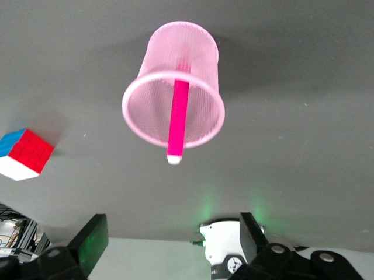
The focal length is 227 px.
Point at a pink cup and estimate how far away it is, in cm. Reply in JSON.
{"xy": [149, 131], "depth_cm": 22.8}
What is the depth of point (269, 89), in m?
0.29
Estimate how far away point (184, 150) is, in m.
0.40
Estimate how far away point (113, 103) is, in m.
0.32
